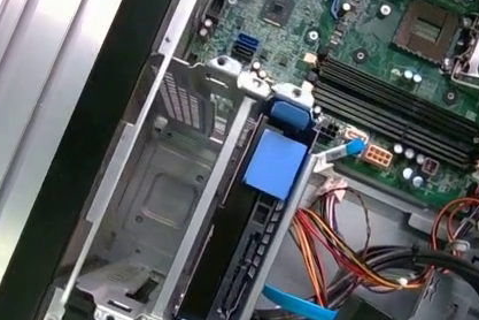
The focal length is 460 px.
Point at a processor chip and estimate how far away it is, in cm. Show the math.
Location: (429, 28)
Opposite edges: (402, 20), (452, 42)
Size in the image = √((452 - 402)² + (42 - 20)²) = 55 px
Physical size ≈ 4.1 cm
Depth = focal length · physical size / size in the image = 460 · 4.1 / 55 = 34.3 cm
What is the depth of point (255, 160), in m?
0.201
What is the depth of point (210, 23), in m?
0.330
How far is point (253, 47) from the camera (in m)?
0.332
